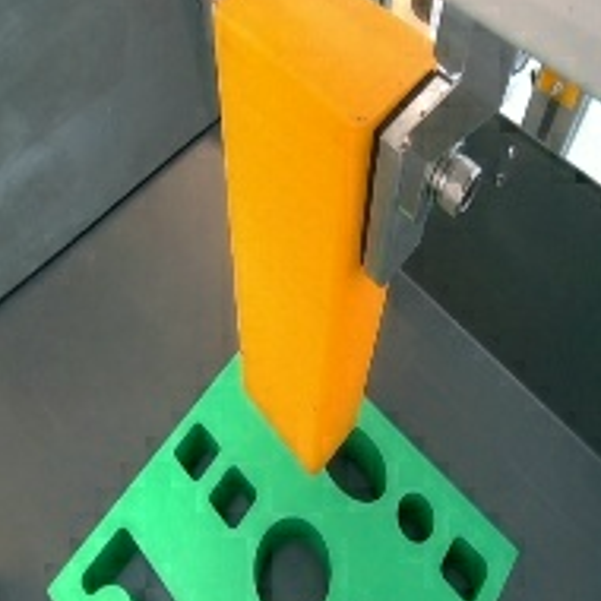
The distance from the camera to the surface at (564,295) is 39.7 cm.
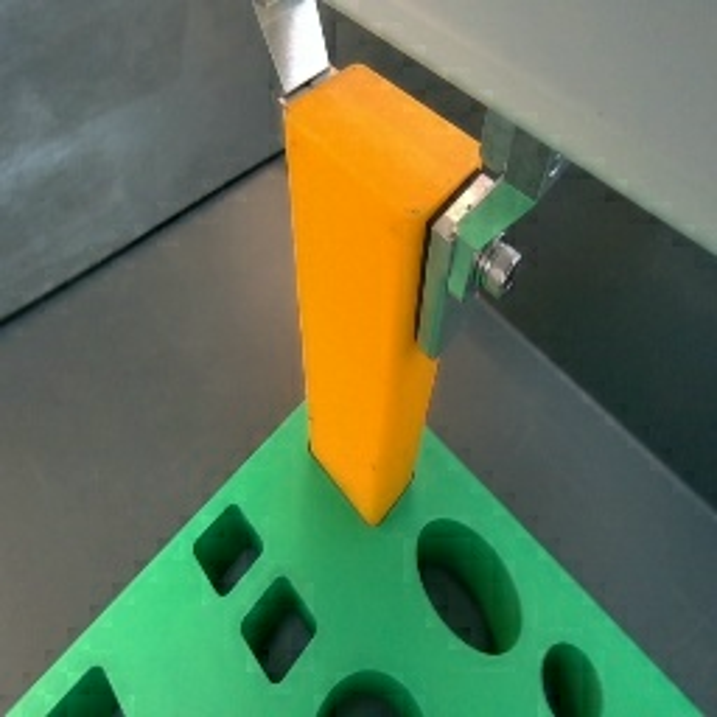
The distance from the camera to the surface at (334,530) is 22.1 cm.
